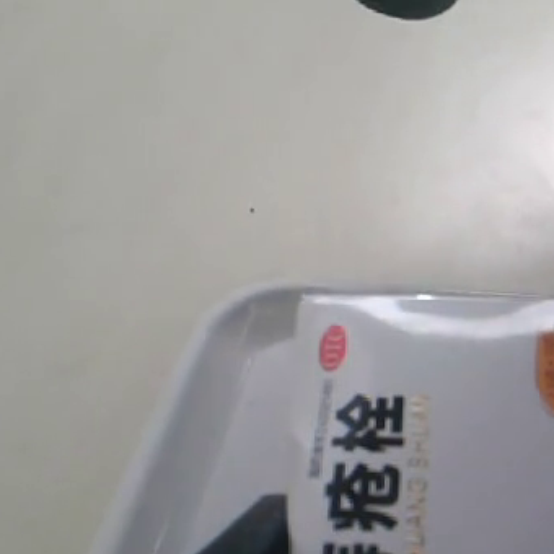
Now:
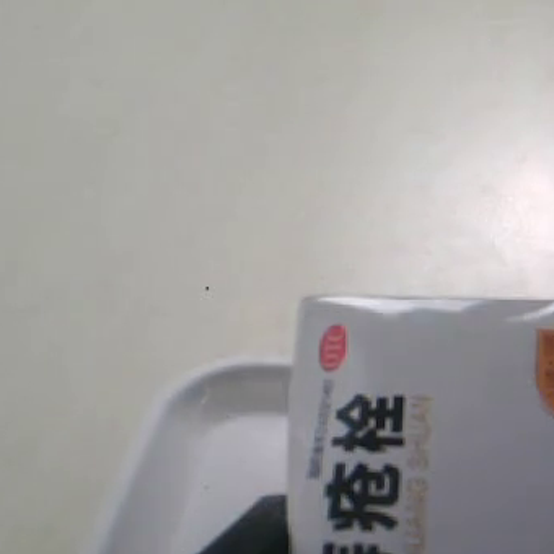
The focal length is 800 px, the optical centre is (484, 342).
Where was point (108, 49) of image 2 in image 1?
out of view
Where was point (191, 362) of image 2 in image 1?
[237, 283]
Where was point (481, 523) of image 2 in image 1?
moved
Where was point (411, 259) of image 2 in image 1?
[455, 185]
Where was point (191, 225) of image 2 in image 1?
[236, 146]
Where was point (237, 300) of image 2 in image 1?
[281, 223]
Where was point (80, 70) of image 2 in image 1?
out of view
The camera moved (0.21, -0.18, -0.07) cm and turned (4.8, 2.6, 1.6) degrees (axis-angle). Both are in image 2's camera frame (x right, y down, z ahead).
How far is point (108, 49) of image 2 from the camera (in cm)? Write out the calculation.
Same point in image 1: out of view, so can't triangulate
Depth by eye ≈ 47.8 cm
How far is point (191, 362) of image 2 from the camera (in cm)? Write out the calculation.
Same point in image 1: (237, 283)
Lens distortion: small
Without the rotation = (237, 283) rotated by (-4.8, -2.6, -1.6) degrees = (197, 357)
Disparity in x = 197 - 191 = 6 px, too small to triangulate
Depth by eye ≈ 28.6 cm
